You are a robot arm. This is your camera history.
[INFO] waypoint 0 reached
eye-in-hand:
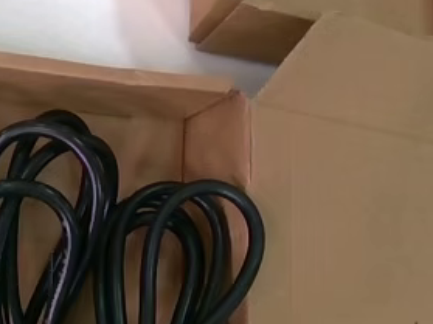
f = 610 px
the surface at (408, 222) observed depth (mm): 313
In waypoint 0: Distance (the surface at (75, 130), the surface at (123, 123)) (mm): 44
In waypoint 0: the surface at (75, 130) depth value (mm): 252
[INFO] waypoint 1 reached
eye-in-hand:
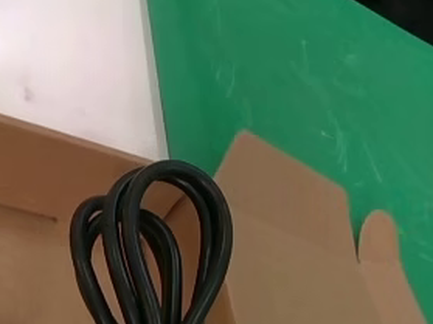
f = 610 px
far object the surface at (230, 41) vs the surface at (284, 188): surface at (230, 41)
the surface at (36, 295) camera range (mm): 283
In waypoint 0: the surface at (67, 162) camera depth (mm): 273
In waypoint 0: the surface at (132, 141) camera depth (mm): 294
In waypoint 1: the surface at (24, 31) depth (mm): 395
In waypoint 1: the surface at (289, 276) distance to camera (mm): 350
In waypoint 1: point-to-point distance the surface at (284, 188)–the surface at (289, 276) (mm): 60
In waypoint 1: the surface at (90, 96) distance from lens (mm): 399
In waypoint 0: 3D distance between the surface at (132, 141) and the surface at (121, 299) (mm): 88
